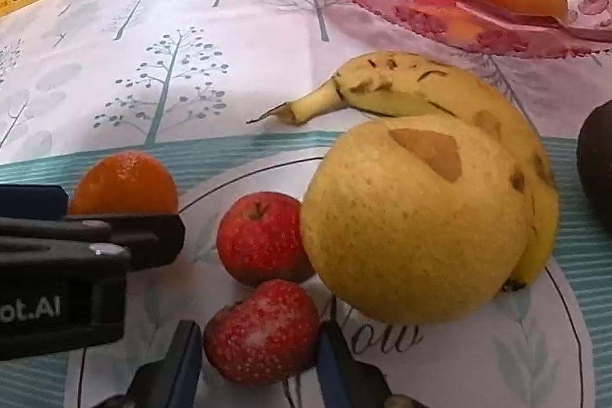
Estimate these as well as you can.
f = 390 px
What's the actual width across the red apple seen at 257,342? No need to be exact. approx. 0.03 metres
Work out whether the banana seen at 388,83 or the bigger orange seen at 126,181 is the more distant one. the banana
Any idea how far the red apple seen at 257,342 is from the bigger orange seen at 126,181? No need to be exact. approx. 0.08 metres
